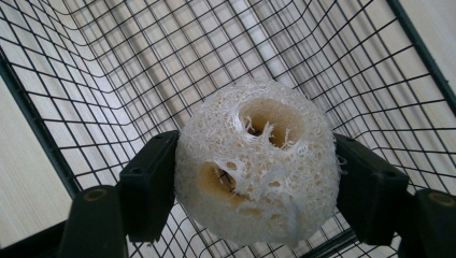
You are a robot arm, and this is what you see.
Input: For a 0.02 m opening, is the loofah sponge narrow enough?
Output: No
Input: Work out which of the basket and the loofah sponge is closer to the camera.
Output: loofah sponge
